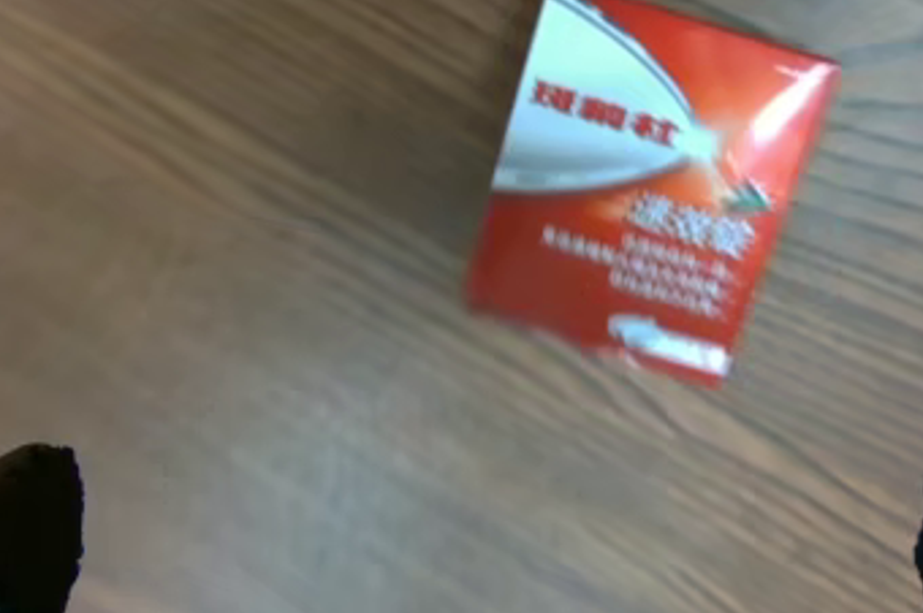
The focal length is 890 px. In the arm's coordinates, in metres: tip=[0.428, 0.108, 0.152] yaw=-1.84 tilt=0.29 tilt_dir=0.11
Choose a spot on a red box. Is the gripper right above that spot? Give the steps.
Red box: pixel (666, 107)
Going straight down, the gripper lands at: (551, 226)
Gap right in the image ≈ 0.027 m
Gap up in the image ≈ 0.030 m
Image right, in the arm's axes = (cos(yaw), sin(yaw)) = (cos(-1.84), sin(-1.84)) = (-0.266, -0.964)
Image up, in the arm's axes = (-sin(yaw), cos(yaw)) = (0.964, -0.266)
Move = gap right × image right + gap up × image up = 0.027 × (-0.266, -0.964) + 0.030 × (0.964, -0.266) = (0.022, -0.034) m
Target = tip + move = (0.428, 0.108) + (0.022, -0.034) = (0.450, 0.074) m
Length of the move = √(0.022² + (-0.034)²) = 0.040 m
Lined up (within 0.02 m)? 0.040 ≥ 0.02, so no
